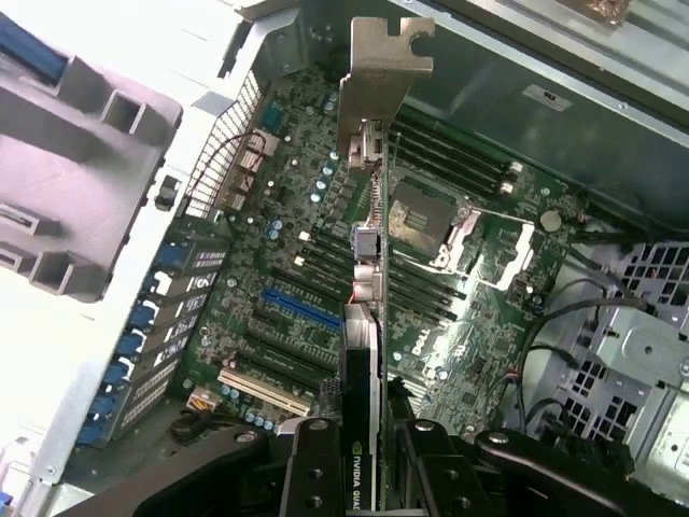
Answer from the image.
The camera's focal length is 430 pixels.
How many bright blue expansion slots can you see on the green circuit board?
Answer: Just one
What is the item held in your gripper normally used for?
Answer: It is a graphics card, used to process and output images for a computer.
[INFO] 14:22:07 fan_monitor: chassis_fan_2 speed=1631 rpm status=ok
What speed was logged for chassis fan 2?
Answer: 1631 rpm
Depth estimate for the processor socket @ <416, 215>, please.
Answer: About 38.4 cm
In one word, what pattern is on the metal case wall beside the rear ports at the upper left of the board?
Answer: Mesh
